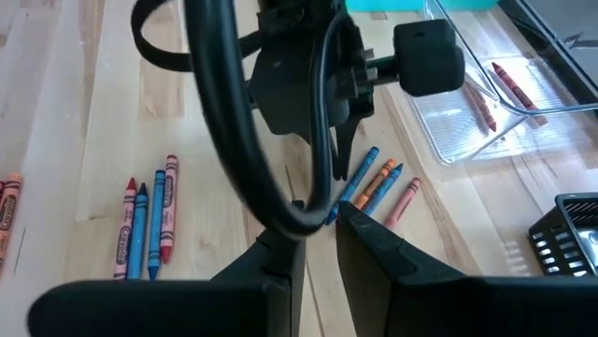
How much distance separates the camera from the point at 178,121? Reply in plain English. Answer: Along the camera's viewing axis, the point at 178,121 is 0.293m out.
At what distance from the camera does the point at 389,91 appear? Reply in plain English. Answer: Looking through the camera, the point at 389,91 is about 0.339m away.
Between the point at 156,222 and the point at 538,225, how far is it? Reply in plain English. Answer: Going straight from the point at 538,225 to the point at 156,222 covers 0.315m.
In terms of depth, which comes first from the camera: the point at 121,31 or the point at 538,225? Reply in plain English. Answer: Between the point at 121,31 and the point at 538,225, the one that comes first in depth is the point at 538,225.
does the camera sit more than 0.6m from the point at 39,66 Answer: Nope
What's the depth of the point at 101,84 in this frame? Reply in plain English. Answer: The depth of the point at 101,84 is 0.306m.
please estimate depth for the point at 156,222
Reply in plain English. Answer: The point at 156,222 appears at a camera distance of 0.240m.
